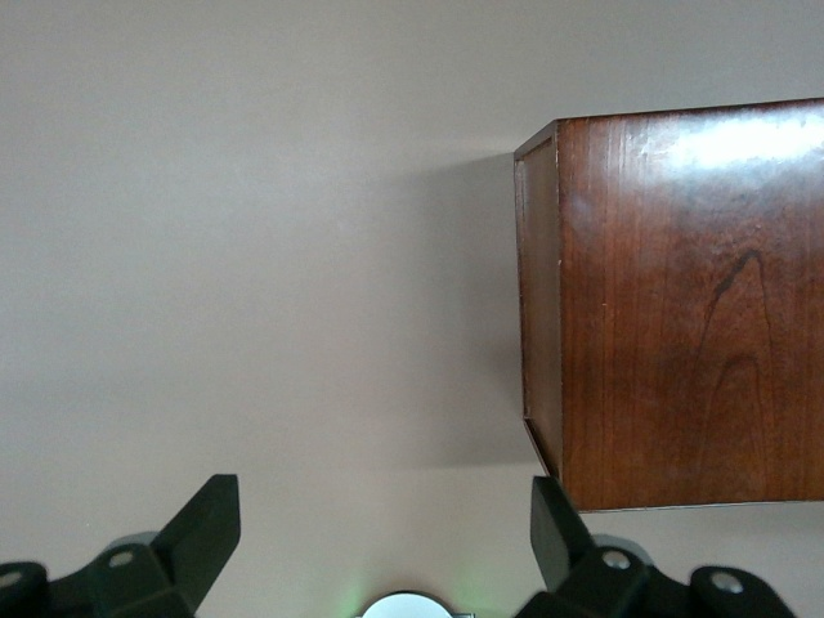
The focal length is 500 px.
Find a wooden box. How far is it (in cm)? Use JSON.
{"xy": [671, 225], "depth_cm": 40.2}
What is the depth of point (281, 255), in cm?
62.9
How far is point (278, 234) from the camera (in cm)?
62.4
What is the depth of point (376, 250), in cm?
62.4
